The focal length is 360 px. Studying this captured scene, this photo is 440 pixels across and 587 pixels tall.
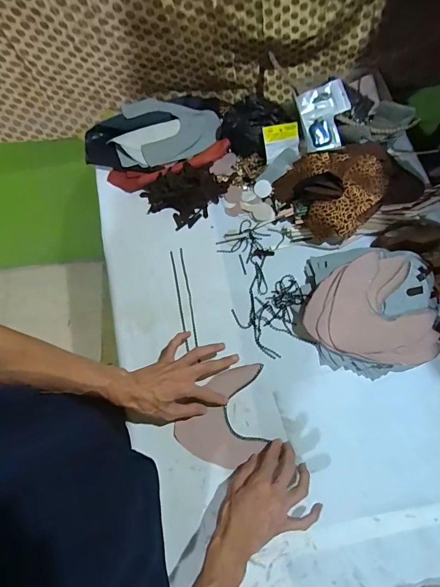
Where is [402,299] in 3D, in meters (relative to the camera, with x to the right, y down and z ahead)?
(0.312, 0.010, 0.610)

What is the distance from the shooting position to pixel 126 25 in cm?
66.4

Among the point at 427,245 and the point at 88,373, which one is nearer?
the point at 88,373

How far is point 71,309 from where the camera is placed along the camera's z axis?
155.7 centimetres

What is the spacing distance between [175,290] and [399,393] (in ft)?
1.44

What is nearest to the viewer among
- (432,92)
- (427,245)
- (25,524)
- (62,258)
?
(25,524)

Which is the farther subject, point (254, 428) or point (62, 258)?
point (62, 258)

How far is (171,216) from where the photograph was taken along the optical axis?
72.9 centimetres

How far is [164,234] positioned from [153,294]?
0.12 meters

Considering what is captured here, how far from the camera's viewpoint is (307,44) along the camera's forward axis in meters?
0.74

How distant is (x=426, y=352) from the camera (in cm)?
59.1

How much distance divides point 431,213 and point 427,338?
0.27 metres

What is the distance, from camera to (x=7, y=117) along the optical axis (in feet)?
2.76

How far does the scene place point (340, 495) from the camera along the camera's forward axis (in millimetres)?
558

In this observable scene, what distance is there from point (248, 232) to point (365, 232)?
23.2 centimetres

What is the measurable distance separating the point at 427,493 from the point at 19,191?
1.30 meters

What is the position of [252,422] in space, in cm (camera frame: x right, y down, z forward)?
(5.4, 21.5, 59.3)

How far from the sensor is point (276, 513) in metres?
0.48

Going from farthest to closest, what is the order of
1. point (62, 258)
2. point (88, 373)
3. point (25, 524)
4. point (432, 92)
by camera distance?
1. point (62, 258)
2. point (432, 92)
3. point (88, 373)
4. point (25, 524)

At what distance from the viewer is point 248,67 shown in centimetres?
79.1

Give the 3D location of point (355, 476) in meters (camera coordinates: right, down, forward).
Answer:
(0.216, 0.292, 0.569)

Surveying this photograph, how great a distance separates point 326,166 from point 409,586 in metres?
0.69

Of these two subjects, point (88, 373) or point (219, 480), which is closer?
point (88, 373)
